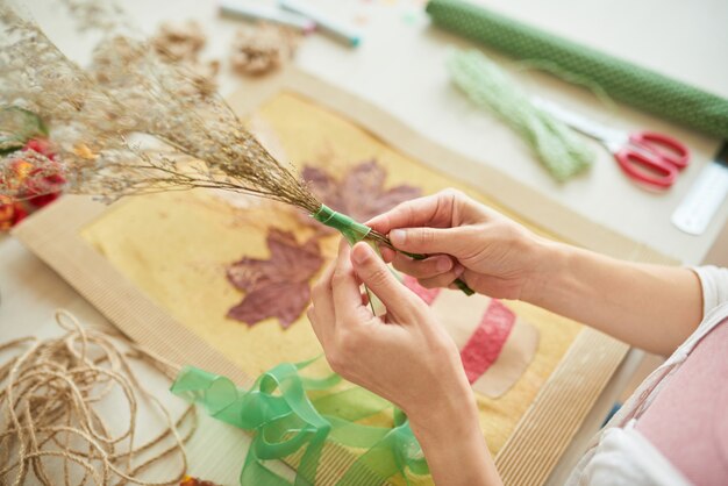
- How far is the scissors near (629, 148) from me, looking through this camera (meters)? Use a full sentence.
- From the viewpoint of this photo, the scissors near (629, 148) is 0.748 m away.
